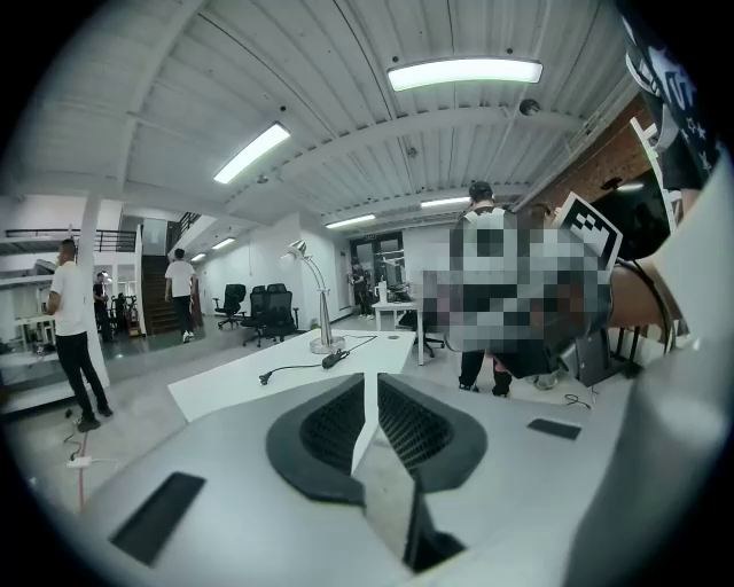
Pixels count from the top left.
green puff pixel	No green puff in this image.
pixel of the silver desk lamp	(325, 323)
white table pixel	(248, 388)
